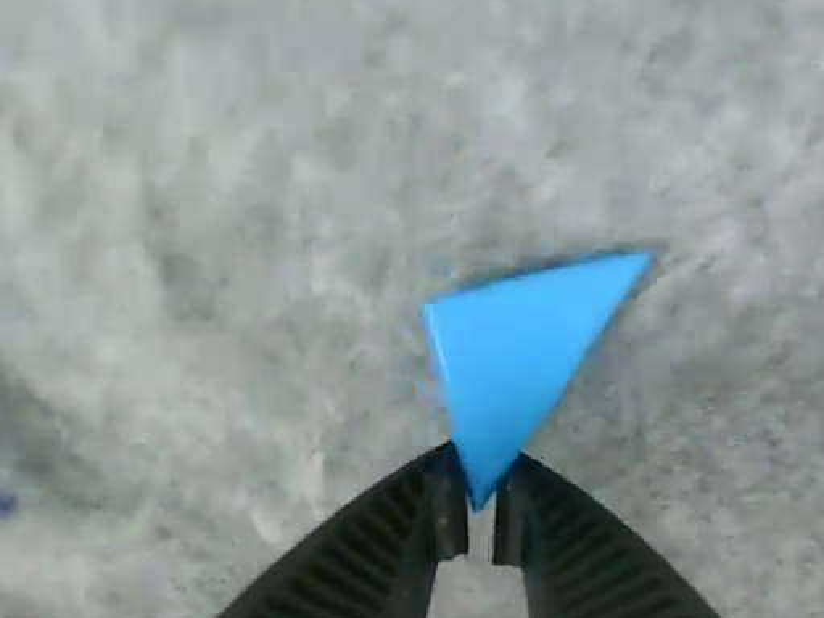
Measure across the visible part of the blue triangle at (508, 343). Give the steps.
Real size ≈ 2.3 cm
Edge pixels: (442, 298), (566, 384)
Apparent size = √((566 - 442)² + (384 - 298)²) = 151 px
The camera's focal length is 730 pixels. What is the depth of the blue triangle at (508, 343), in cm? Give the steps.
Depth = focal length × real size / apparent size = 730 × 2.3 / 151 = 11.1 cm
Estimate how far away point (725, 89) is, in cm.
10.4
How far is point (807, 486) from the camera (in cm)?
13.4
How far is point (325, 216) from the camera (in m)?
0.109
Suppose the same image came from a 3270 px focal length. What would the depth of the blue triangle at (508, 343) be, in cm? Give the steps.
Depth = focal length × real size / apparent size = 3270 × 2.3 / 151 = 49.8 cm
